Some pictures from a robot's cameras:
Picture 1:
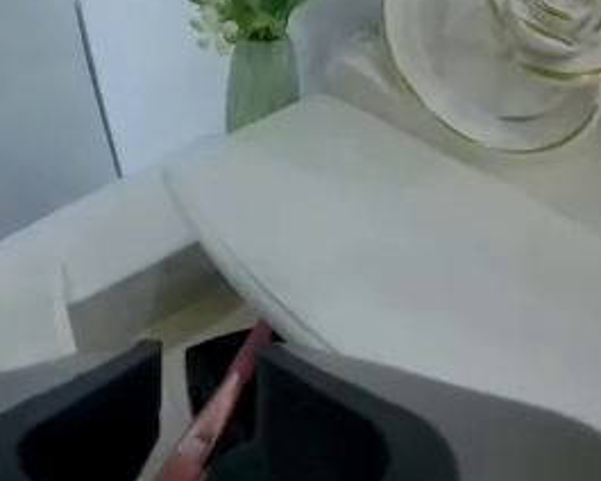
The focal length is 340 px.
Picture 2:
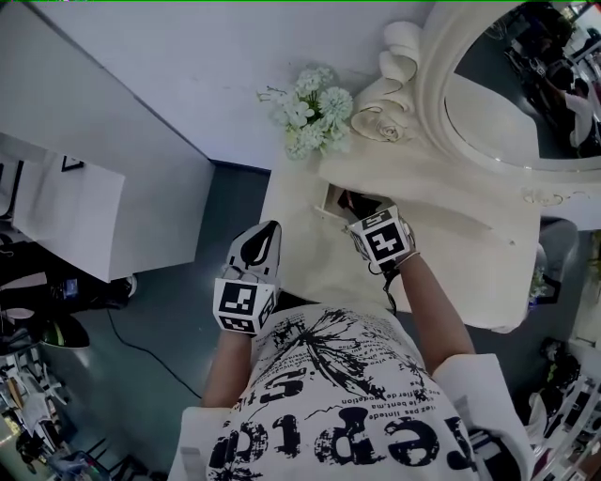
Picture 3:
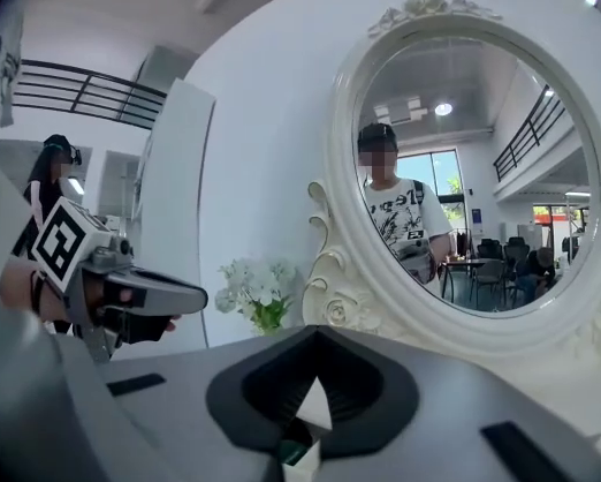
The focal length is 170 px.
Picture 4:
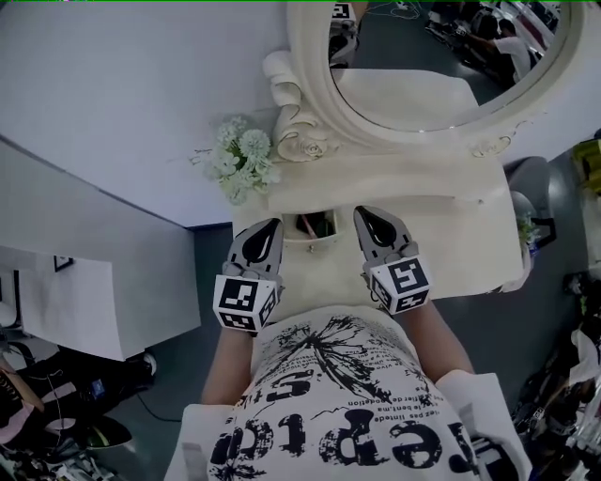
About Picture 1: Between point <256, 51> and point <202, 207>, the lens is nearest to point <202, 207>.
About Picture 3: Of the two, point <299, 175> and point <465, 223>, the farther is point <299, 175>.
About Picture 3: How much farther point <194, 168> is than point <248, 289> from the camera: 46.4 centimetres.
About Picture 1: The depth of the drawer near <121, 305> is 15.3 centimetres.
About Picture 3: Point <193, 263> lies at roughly 74.5 centimetres from the camera.
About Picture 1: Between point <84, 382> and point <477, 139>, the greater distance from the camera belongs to point <477, 139>.
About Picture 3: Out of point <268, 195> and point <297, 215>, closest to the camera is point <297, 215>.
